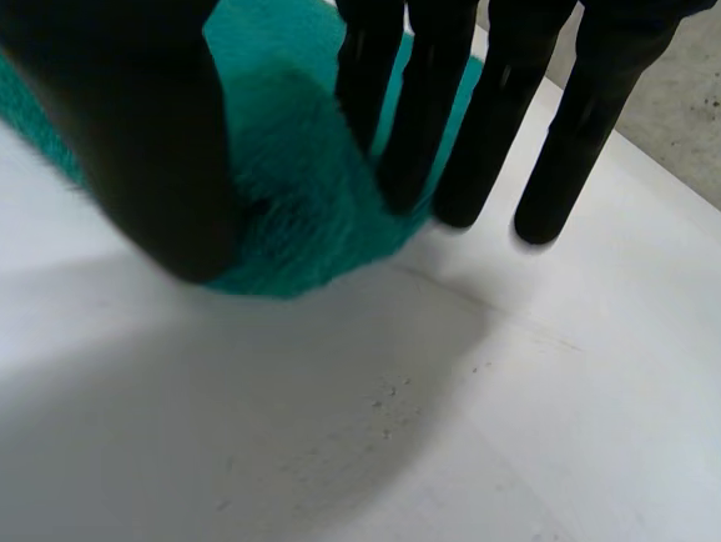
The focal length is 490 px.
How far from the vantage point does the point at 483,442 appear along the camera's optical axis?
12.7cm

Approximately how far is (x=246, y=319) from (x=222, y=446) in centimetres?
3.3

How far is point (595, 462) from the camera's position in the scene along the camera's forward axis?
142 millimetres

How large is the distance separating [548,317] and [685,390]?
0.069 metres

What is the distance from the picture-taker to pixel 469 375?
0.470 ft

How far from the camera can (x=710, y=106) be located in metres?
0.510

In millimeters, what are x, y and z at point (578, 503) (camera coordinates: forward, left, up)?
(127, -57, -61)

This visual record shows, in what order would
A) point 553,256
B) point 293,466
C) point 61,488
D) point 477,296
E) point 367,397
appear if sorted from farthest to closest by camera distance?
point 553,256 > point 477,296 > point 367,397 > point 293,466 > point 61,488

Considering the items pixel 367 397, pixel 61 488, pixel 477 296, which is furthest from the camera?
pixel 477 296

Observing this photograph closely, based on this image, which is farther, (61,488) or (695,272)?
(695,272)

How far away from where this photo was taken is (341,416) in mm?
113

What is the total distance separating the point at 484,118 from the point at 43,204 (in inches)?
4.31

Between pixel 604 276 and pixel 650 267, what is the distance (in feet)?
0.199

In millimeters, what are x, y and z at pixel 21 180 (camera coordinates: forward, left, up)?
(118, 82, 22)

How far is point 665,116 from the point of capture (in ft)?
1.767

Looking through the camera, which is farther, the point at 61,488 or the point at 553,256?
the point at 553,256

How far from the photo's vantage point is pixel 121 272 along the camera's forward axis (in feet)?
0.371

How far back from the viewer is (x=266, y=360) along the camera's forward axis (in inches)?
4.51

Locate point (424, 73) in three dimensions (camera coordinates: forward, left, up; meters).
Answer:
(0.126, -0.017, 0.051)

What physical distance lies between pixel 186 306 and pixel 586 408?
12.7cm

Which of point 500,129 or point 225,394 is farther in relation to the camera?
point 500,129

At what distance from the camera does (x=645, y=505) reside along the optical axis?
13.9cm

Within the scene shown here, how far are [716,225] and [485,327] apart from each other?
0.422m
